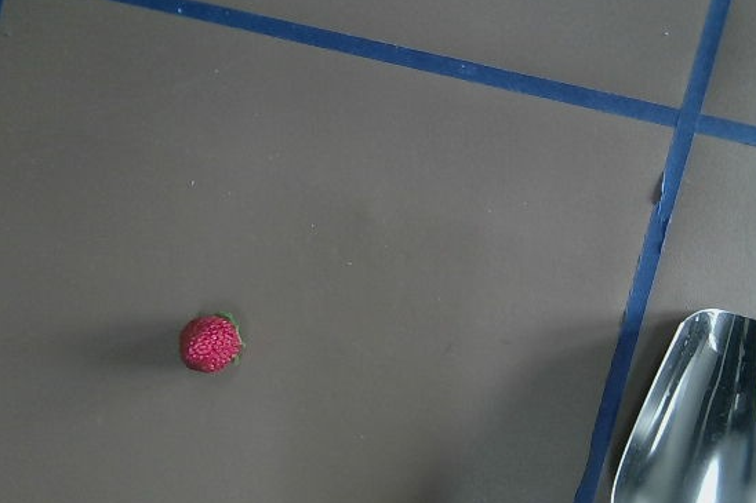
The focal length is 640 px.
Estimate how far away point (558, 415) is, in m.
0.354
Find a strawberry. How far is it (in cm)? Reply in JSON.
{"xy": [211, 345], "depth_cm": 34.5}
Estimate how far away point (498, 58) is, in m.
0.349
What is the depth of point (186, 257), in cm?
37.0
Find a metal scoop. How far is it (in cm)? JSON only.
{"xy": [718, 480], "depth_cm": 32.5}
